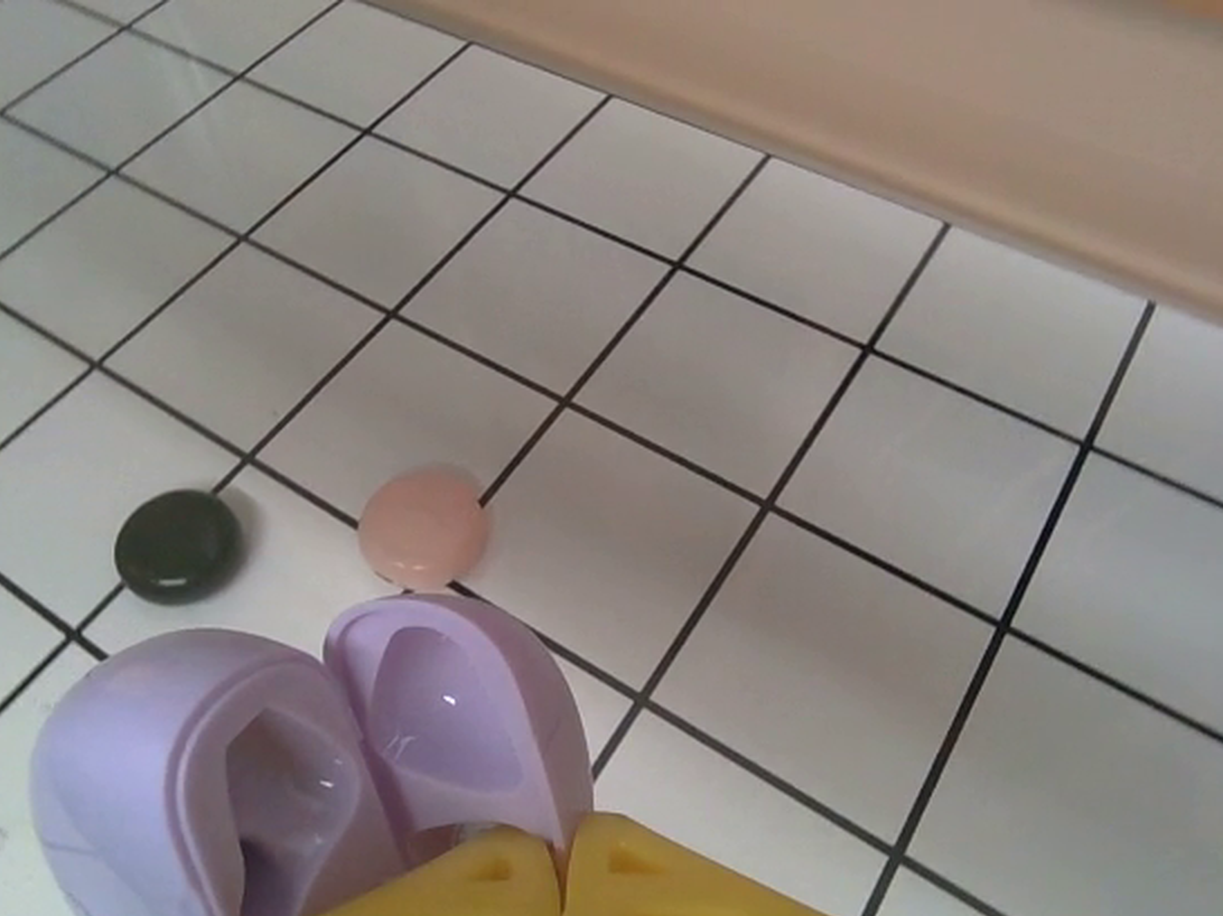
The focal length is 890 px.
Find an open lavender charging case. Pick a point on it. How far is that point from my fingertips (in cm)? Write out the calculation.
Where the fingertips would meet: pixel (563, 873), depth ≈ 9.3 cm
Open lavender charging case: pixel (276, 784), depth ≈ 8.1 cm
Forward = object depth − fingertip depth = 8.1 − 9.3 = -1.2 cm
Right of the fingertips ≈ -2.7 cm
Down from the fingertips ≈ -1.3 cm
Straight-line distance = √(forward² + right² + down²) = √((-1.2)² + (-2.7)² + (-1.3)²) = 3.2 cm
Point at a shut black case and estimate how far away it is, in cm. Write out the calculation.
Pixel: (175, 545)
Opposite edges: (115, 546), (243, 546)
Span in pixels = 243 − 115 = 128 px
Real span ≈ 4.8 cm
Distance from the camera = focal length × real span ÷ span in pixels = 890 × 4.8 ÷ 128 = 33.4 cm
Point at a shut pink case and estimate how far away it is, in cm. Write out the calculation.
Pixel: (424, 525)
Opposite edges: (359, 528), (489, 528)
Span in pixels = 489 − 359 = 130 px
Real span ≈ 5.1 cm
Distance from the camera = focal length × real span ÷ span in pixels = 890 × 5.1 ÷ 130 = 34.9 cm
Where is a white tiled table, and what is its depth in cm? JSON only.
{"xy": [903, 561], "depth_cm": 34.9}
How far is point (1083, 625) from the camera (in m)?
0.33
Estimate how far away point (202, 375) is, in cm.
40.9
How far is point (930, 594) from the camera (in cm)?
34.2
